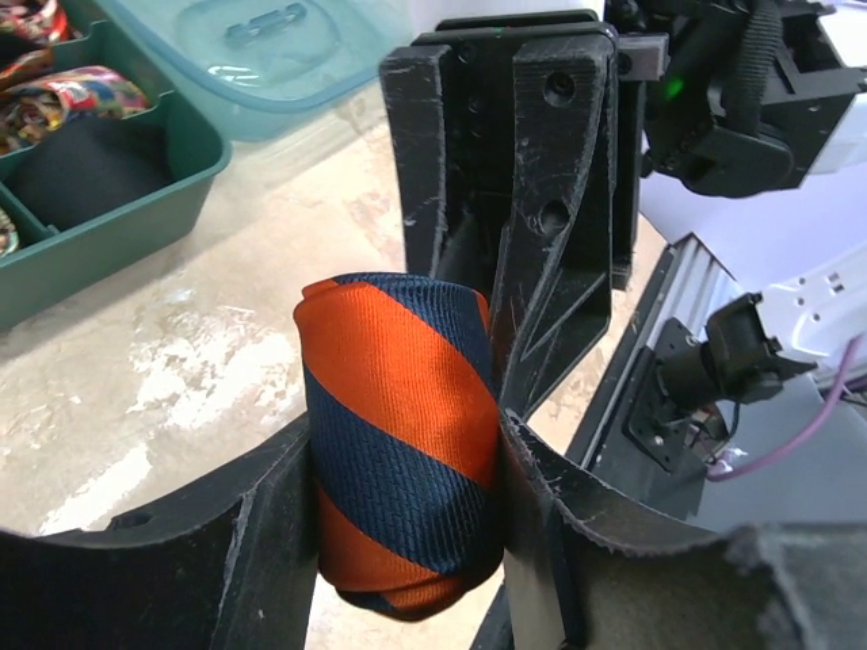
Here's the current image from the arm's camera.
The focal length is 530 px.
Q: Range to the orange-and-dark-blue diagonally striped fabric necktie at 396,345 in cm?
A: 10.8
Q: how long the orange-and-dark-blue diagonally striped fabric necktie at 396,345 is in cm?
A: 7.1
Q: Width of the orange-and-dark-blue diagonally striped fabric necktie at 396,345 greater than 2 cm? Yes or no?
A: Yes
